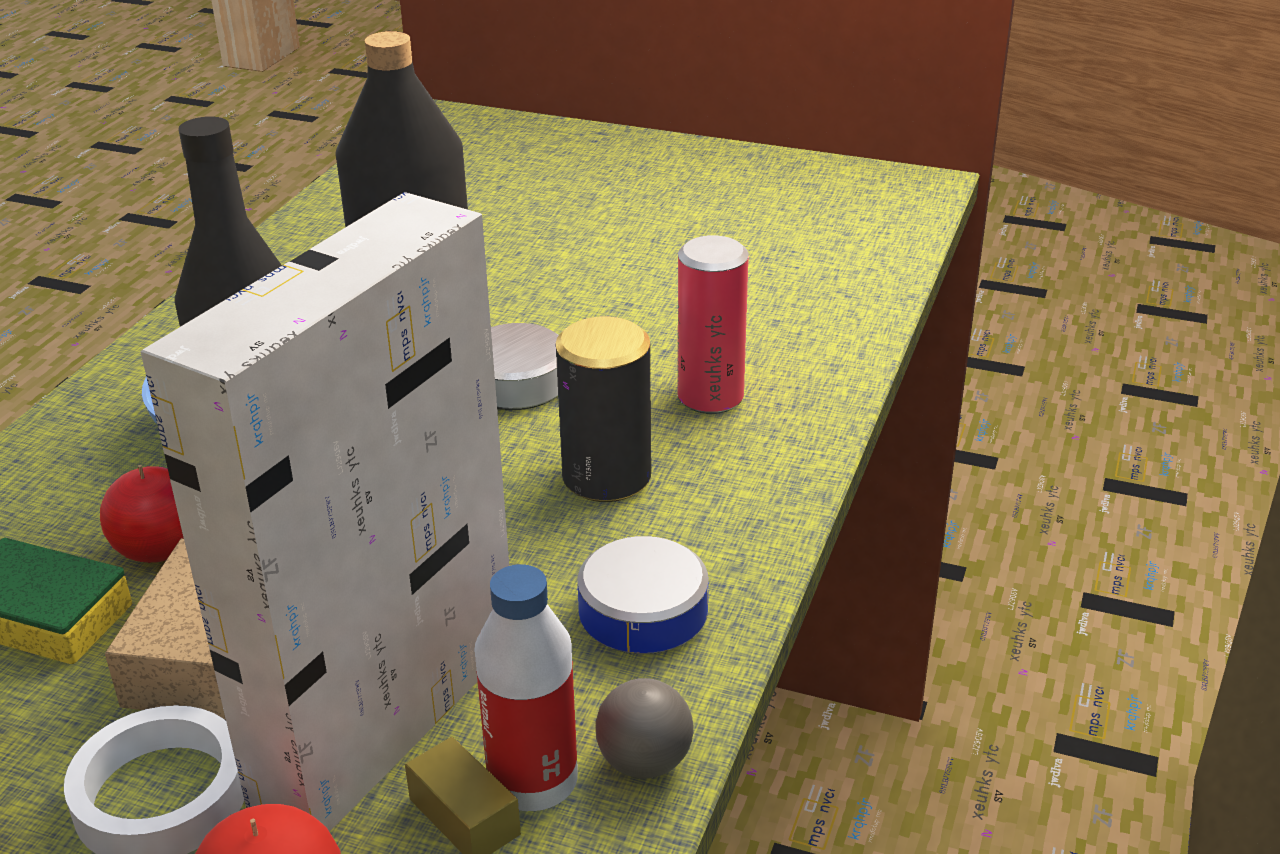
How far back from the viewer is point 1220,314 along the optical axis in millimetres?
2855

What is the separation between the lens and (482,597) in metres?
0.922

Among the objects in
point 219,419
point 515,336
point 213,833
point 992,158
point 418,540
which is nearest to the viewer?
point 219,419

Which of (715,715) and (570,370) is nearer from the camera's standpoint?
(715,715)

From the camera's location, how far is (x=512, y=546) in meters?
1.059

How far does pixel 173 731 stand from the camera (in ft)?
2.943

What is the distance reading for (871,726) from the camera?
1986 millimetres

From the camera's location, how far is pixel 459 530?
2.874 feet

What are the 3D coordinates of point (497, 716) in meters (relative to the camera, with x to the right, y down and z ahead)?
(-0.078, 0.158, 0.824)

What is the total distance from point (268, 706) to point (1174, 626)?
5.428 ft

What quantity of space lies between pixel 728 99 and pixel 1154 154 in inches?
73.16

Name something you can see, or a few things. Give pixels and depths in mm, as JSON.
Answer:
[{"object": "can", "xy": [604, 408], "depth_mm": 1049}, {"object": "box", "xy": [340, 497], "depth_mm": 767}]

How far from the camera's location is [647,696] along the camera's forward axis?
2.809ft

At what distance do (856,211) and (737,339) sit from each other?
1.252 ft

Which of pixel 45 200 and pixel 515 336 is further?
pixel 45 200

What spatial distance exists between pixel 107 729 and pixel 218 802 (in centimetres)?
9.4

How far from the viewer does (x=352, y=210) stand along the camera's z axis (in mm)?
1048

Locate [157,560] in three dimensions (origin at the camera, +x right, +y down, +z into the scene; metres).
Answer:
(-0.329, 0.091, 1.032)
